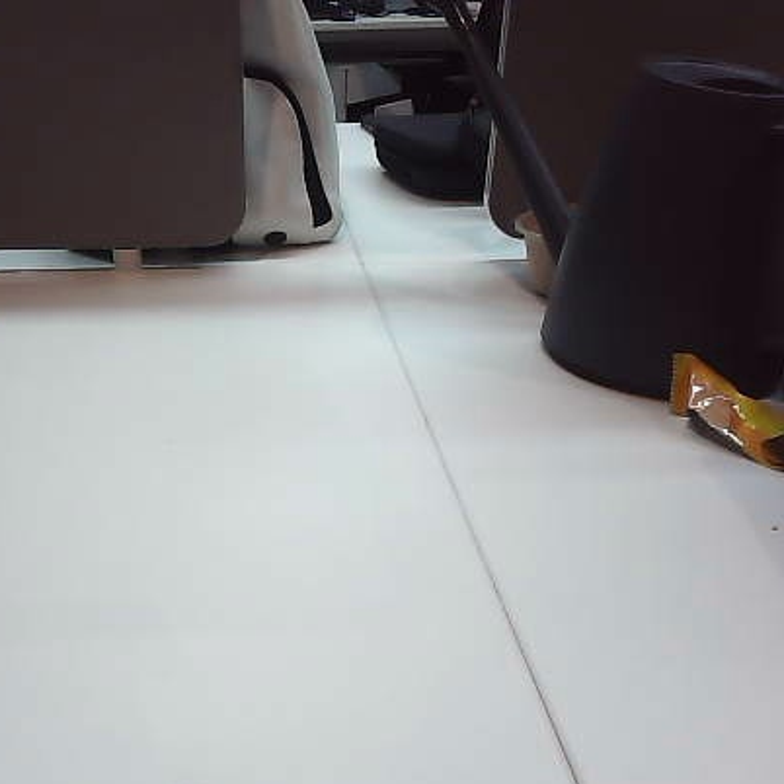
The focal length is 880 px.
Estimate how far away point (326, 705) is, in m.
0.313
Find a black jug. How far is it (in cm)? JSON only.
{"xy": [685, 215], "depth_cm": 48.6}
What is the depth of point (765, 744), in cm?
29.7
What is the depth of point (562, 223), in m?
0.607
